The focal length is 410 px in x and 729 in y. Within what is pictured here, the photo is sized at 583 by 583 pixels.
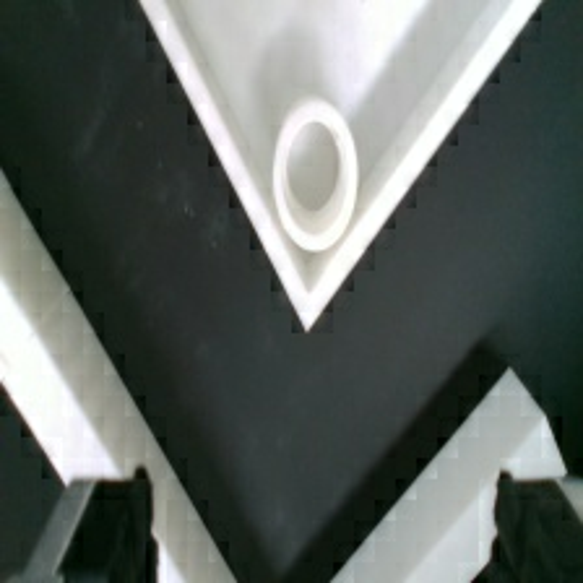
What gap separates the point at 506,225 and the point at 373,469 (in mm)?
92

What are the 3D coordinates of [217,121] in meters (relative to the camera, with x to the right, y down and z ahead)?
(-0.029, -0.034, 0.151)

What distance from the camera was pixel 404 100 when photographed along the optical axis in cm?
17.7

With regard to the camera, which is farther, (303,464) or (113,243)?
(303,464)

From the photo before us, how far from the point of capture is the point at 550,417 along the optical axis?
0.211m

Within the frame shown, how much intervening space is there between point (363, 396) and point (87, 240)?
135 mm

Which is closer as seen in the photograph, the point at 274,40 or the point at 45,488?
the point at 274,40

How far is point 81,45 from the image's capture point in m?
0.171

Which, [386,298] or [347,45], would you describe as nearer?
[347,45]

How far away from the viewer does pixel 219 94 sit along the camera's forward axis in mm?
166

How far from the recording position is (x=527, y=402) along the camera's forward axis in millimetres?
192

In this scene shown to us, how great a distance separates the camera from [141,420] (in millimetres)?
194

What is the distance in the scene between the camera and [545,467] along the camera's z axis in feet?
0.604

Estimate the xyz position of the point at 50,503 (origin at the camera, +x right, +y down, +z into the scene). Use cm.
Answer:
(-12.5, 6.2, 21.0)

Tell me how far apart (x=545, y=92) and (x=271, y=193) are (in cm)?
12.4

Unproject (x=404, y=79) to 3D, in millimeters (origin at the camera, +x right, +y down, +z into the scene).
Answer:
(47, -50, 176)

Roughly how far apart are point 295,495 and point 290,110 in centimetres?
10.9

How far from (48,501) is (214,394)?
93 mm

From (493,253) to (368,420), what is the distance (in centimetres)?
7.4

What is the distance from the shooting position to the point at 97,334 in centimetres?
19.2

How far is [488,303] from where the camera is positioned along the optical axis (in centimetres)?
19.9
